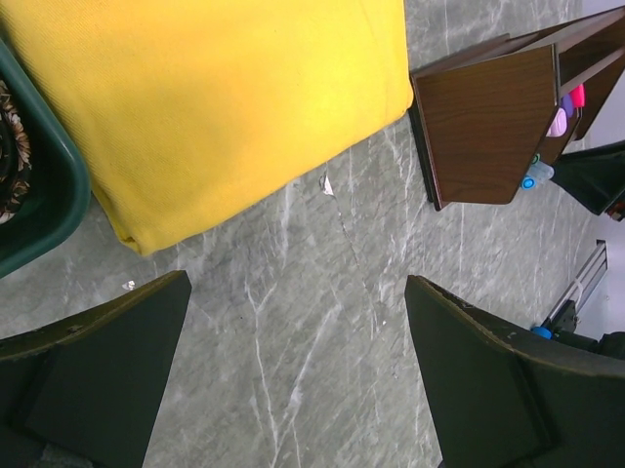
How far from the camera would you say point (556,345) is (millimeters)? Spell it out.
eighty millimetres
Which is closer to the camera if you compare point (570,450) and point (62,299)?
point (570,450)
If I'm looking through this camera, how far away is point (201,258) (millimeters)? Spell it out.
two hundred seventy-five millimetres
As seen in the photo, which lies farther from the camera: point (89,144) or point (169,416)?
point (169,416)
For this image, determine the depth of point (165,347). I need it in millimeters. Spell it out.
one hundred twenty-seven millimetres
